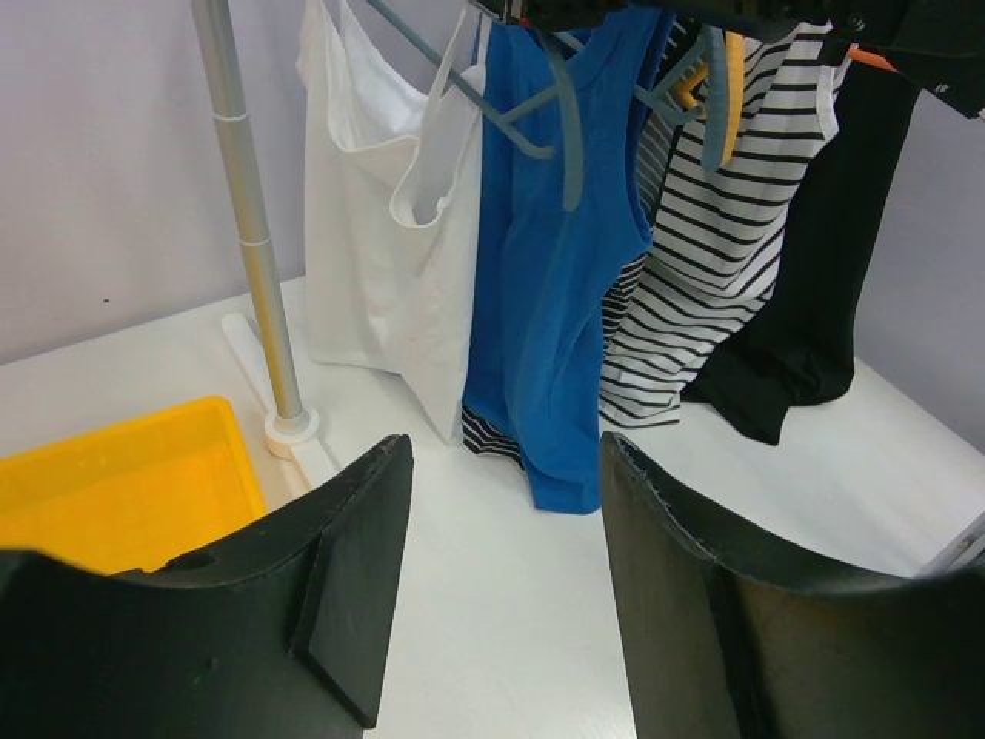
Centering the tool tip on the rack pole calls for a sideways translation of 16.6 centimetres to the left.
Counting only the direction the gripper points, the rack pole is ahead of the jaw tips by 28.3 centimetres.
